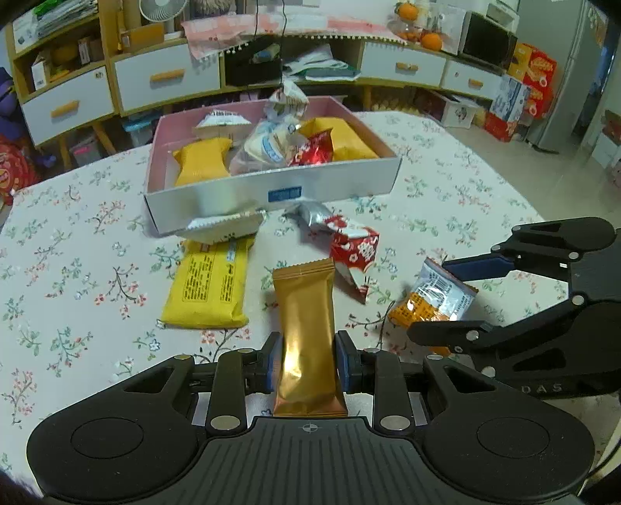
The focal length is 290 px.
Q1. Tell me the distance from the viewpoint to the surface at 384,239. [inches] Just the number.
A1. 10.2

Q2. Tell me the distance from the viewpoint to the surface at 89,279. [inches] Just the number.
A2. 8.2

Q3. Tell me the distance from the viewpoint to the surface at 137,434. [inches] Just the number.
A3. 1.9

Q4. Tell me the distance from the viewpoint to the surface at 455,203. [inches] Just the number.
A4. 12.3

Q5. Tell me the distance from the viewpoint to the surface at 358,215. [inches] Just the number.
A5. 10.9

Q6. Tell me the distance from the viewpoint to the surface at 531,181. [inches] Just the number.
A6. 43.3

